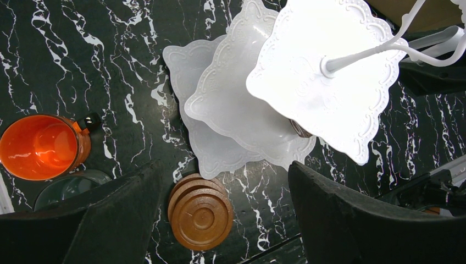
What lateral offset do the fingertips have to make up to be aligned with the orange cup located at 44,140?

28.4 centimetres to the left

How far is the orange cup located at 44,140 beyond where the jaws currently end, along the gripper axis?

14.3 centimetres

